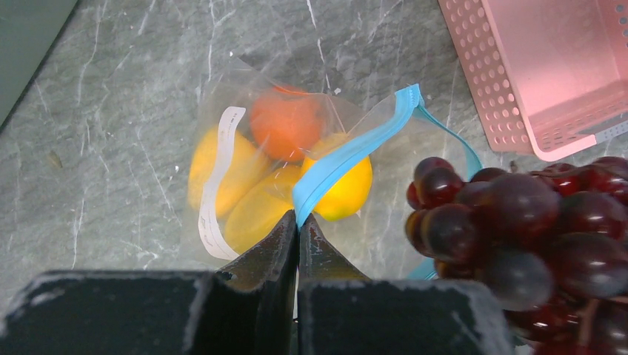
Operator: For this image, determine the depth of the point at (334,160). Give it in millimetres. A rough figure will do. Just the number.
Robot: 138
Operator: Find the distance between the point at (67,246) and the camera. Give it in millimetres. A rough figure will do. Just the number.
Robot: 361
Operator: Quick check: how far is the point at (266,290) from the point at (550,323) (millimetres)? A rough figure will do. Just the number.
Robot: 94
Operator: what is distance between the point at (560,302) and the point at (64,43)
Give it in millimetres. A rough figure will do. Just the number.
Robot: 466
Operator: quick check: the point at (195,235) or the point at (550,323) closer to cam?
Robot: point at (550,323)
